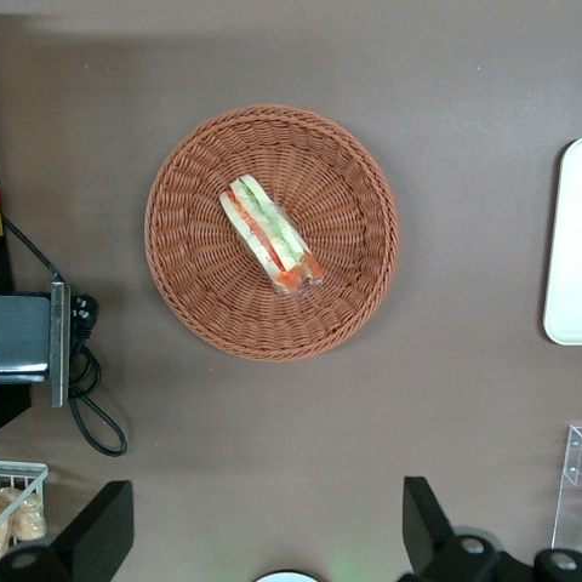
Before I do anything, I need to know how wide the basket at (194, 292) is. [metres]
0.292
Which is closer to the camera if you compare the basket at (194, 292) and the sandwich at (270, 233)?
sandwich
